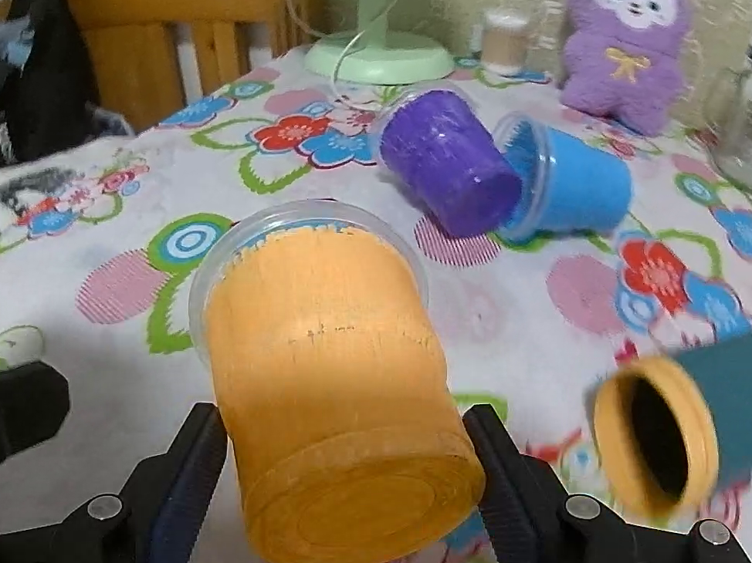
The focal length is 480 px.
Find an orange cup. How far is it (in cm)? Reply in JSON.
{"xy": [339, 405], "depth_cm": 9.3}
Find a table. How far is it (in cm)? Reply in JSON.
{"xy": [540, 305], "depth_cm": 24.0}
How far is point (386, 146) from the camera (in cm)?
28.2
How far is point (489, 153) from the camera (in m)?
0.246
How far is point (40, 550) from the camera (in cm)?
6.4
